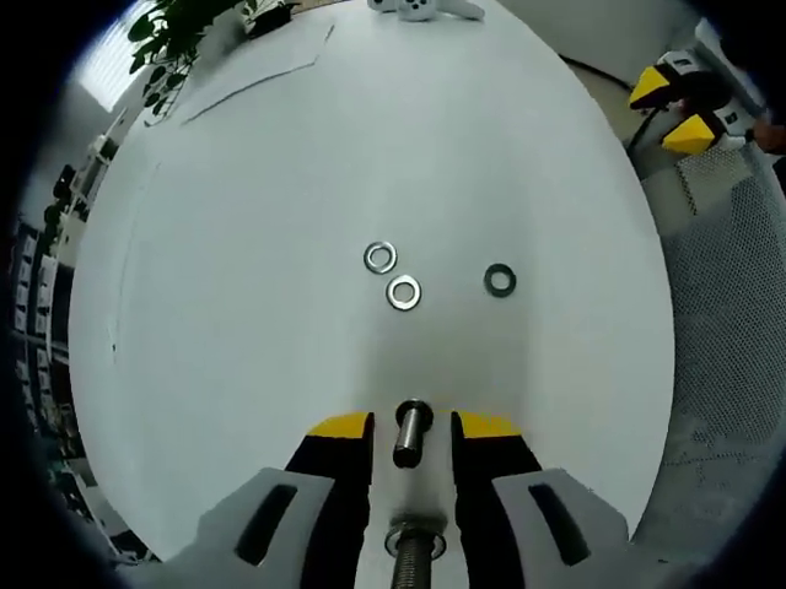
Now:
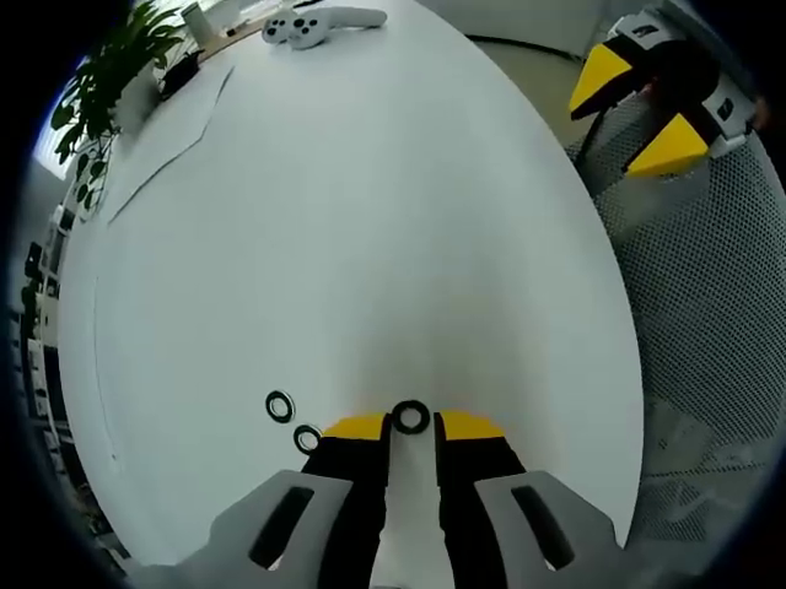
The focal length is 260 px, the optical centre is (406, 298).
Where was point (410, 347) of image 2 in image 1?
[512, 227]
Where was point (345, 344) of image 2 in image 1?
[459, 214]
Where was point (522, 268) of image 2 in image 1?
[590, 200]
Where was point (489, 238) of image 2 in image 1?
[568, 175]
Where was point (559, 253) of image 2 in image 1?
[614, 200]
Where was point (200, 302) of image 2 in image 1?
[307, 171]
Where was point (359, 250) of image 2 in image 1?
[475, 156]
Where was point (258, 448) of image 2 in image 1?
[335, 306]
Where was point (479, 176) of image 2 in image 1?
[561, 137]
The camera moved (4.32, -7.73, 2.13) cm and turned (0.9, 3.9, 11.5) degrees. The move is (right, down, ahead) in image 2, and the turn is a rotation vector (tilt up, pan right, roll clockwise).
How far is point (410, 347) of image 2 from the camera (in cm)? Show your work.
Same point in image 1: (512, 227)
Lens distortion: too large to triangulate
Depth by eye ≈ 13.0 cm
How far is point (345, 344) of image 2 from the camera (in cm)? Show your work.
Same point in image 1: (459, 214)
Lens distortion: small
With the camera's turn undone = (459, 214) rotated by (-0.9, -3.9, -11.5) degrees = (424, 212)
Parallax in y = 212 - 344 = -132 px
Pixels from centre = 212 - 298 = -86 px
Depth = (focal length × move down - pixels from centre × move ahead) / parallax = (260 × (-7.73) - (-86) × 2.13) / (-132) = (-2009.8 - (-183.18)) / (-132) = -1826.62 / (-132) = 13.8 cm
